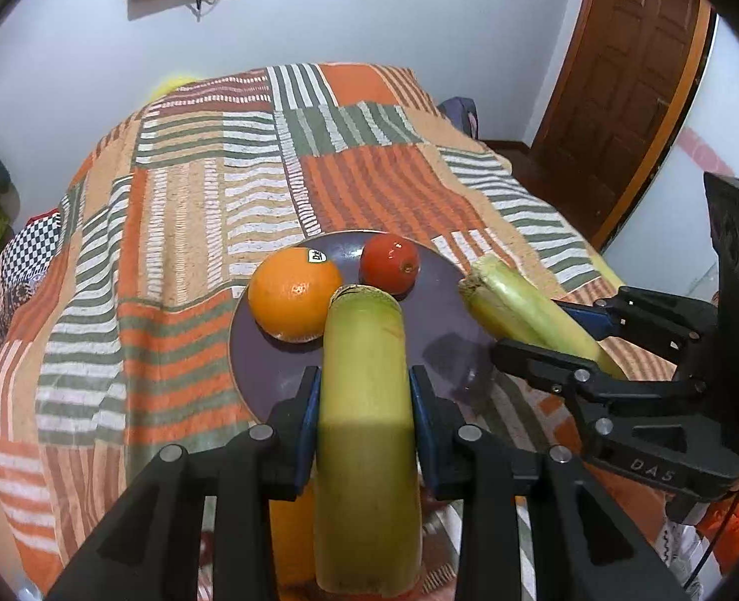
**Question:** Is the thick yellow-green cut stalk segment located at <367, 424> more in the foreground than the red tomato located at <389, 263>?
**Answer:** Yes

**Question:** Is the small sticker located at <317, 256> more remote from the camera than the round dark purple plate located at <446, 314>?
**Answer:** No

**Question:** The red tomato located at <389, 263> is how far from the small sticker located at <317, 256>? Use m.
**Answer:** 0.054 metres

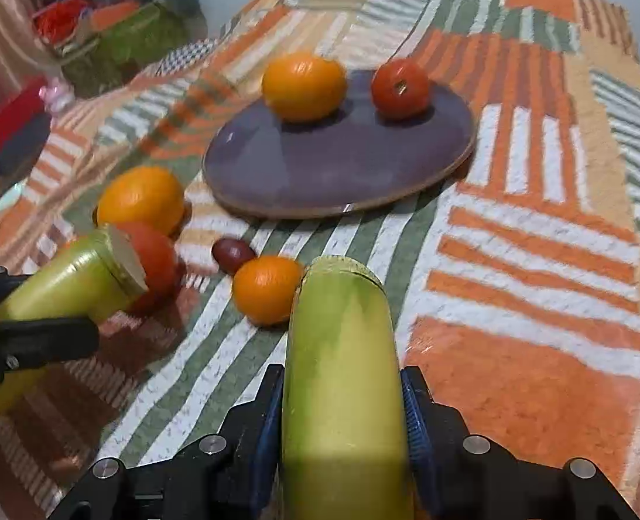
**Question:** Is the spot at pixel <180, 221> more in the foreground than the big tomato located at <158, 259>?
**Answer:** No

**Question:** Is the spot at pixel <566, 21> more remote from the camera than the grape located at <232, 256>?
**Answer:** Yes

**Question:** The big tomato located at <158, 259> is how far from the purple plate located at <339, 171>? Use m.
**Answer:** 0.121 metres

